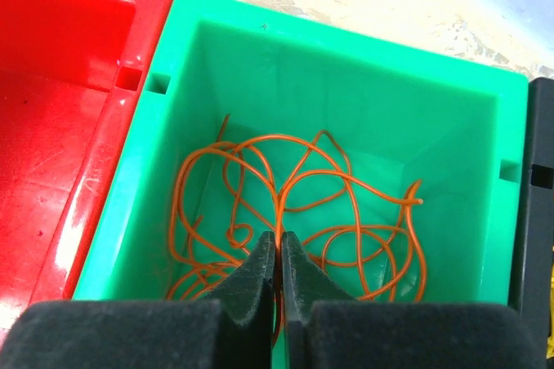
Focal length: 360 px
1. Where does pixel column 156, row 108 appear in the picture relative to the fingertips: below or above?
Above
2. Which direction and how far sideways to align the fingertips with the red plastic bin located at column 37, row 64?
4.5 inches left
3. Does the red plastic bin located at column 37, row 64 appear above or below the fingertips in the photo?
Above
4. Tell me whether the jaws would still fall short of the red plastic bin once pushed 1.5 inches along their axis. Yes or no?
Yes
